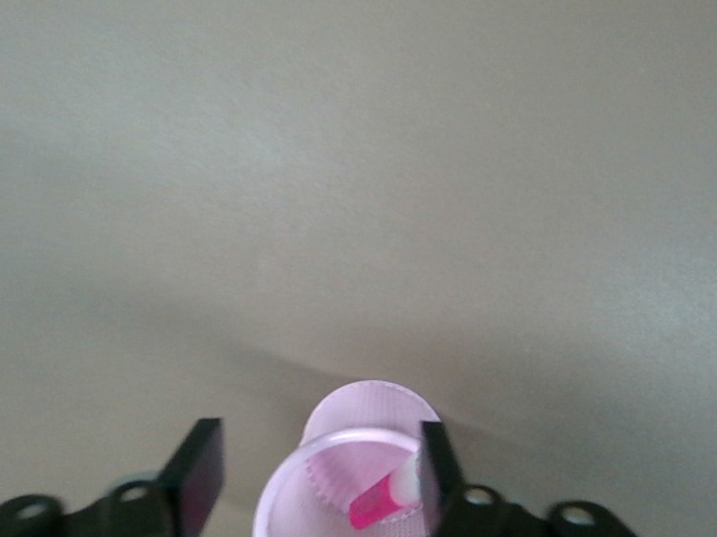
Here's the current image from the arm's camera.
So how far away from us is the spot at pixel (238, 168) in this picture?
29 cm
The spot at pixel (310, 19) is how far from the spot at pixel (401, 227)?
13 cm
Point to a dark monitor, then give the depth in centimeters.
I'd need a view that shows the dark monitor, and this one doesn't.
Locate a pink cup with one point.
(349, 509)
